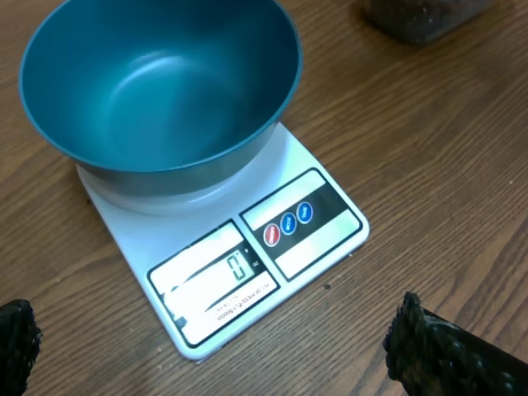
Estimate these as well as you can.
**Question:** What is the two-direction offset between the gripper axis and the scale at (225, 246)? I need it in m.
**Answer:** right: 0.004m, down: 0.070m

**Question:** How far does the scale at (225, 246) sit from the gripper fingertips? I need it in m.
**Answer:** ~0.153m

